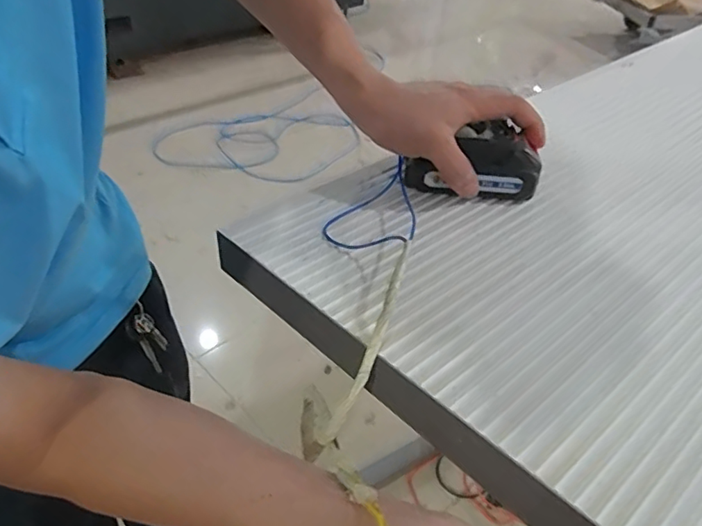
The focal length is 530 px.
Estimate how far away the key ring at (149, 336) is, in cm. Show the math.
Opposite edges: (127, 321), (163, 371)
Actual size ≈ 7.3 cm
Size in pixels = sqrt((163 - 127)^2 + (371 - 321)^2) = 62 px
Distance = focal length * actual size / size in pixels = 530 * 7.3 / 62 = 62.4 cm
